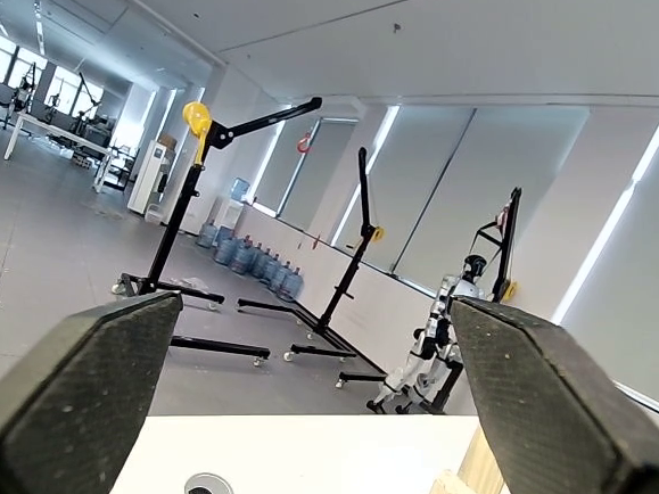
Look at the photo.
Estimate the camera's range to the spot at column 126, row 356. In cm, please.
It's roughly 7.0 cm from the lens.
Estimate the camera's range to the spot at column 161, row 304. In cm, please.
It's roughly 8.5 cm from the lens.
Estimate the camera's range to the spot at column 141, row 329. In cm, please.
It's roughly 7.6 cm from the lens.
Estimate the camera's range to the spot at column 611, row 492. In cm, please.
It's roughly 4.5 cm from the lens.
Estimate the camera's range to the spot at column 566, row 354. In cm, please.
It's roughly 6.1 cm from the lens.
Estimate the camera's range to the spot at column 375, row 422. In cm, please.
It's roughly 71.8 cm from the lens.
